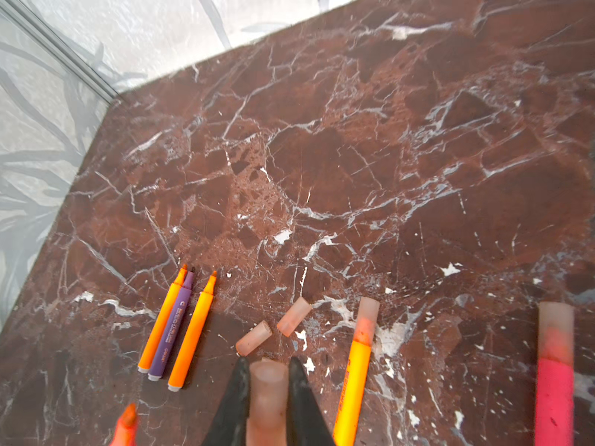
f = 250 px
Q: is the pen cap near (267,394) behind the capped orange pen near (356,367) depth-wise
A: No.
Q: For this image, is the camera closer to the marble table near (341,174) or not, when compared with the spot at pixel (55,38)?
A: Yes.
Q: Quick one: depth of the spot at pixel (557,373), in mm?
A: ~178 mm.
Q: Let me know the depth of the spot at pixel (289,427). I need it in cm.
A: ~8.3 cm.
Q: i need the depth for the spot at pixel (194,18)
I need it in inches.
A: ~18.7 in.
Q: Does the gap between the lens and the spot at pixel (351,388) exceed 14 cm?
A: Yes.
